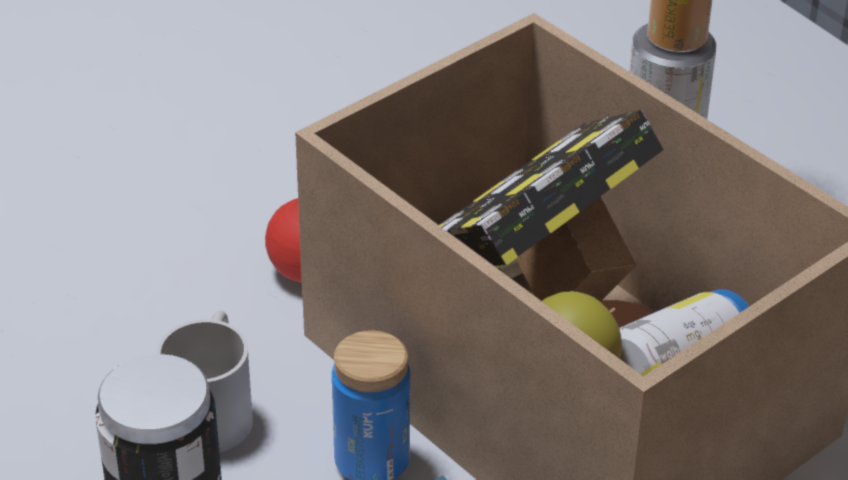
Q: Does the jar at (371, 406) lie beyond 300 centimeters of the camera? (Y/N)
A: N.
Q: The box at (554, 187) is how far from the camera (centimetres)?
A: 147 centimeters.
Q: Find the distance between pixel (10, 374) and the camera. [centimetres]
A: 162 centimeters.
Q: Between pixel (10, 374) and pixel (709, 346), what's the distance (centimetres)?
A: 62 centimeters.
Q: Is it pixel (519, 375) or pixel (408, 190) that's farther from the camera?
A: Pixel (408, 190).
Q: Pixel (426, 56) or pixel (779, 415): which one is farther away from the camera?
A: Pixel (426, 56).
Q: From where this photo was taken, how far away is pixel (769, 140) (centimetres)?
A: 187 centimeters.
